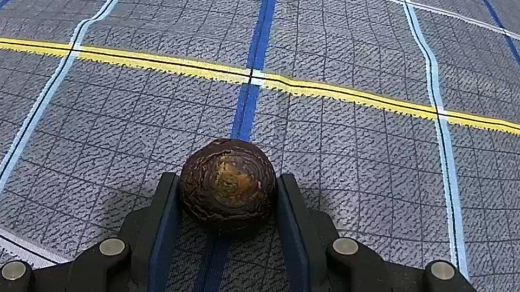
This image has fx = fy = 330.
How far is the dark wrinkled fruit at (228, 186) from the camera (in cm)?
11.5
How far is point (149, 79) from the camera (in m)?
0.165
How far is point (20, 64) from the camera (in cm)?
17.4
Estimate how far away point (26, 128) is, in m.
0.145
